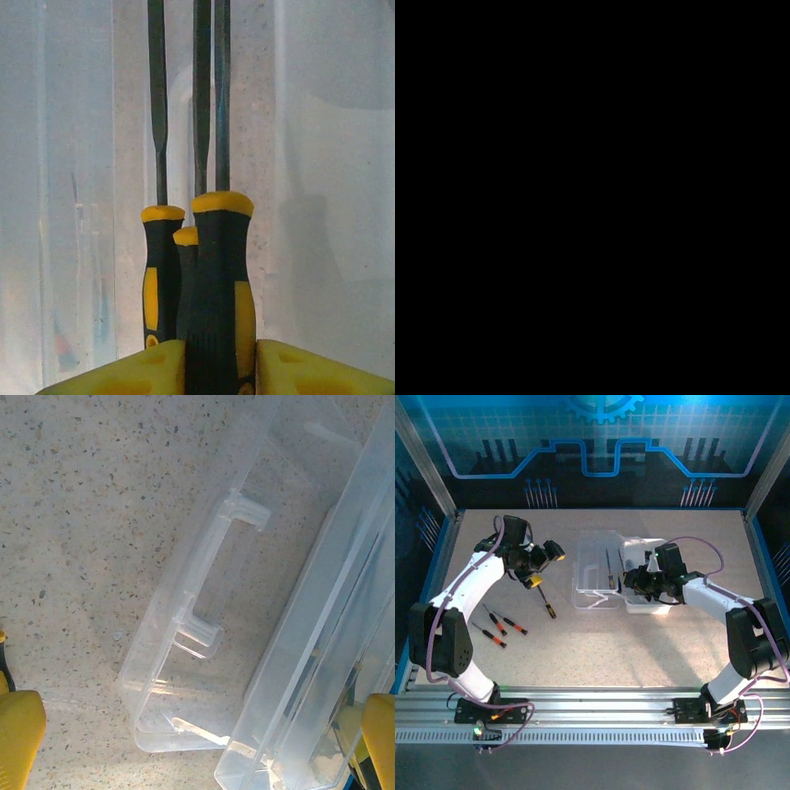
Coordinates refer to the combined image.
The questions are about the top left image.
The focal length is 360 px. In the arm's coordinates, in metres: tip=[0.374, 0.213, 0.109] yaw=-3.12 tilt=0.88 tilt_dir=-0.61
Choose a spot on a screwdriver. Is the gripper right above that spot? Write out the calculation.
Screwdriver: at (219, 313)
Going straight down, the gripper lands at: (221, 358)
Error right in the picture ~ 0.002 m
Error up in the picture ~ 0.013 m
Picture right, in the arm's axes = (cos(yaw), sin(yaw)) = (cos(-3.12), sin(-3.12)) = (-1.000, -0.022)
Picture up, in the arm's axes = (-sin(yaw), cos(yaw)) = (0.022, -1.000)
Move = error right * picture right + error up * picture up = 0.002 * (-1.000, -0.022) + 0.013 * (0.022, -1.000) = (-0.002, -0.013) m
Target = tip + move = (0.374, 0.213) + (-0.002, -0.013) = (0.372, 0.200) m
Length of the move = sqrt((-0.002)**2 + (-0.013)**2) = 0.013 m
Lined up (within 0.02 m)? 0.013 < 0.02, so yes
